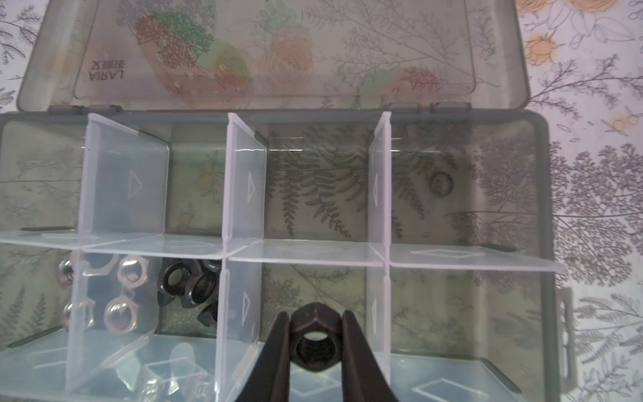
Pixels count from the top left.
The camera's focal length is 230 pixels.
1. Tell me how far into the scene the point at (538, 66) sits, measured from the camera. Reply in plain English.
Approximately 6.2 inches.
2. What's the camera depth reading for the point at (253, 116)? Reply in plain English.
Around 4.6 inches.
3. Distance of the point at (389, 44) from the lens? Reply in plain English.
That's 6.4 inches.
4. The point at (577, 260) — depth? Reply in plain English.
Depth: 6.0 inches.
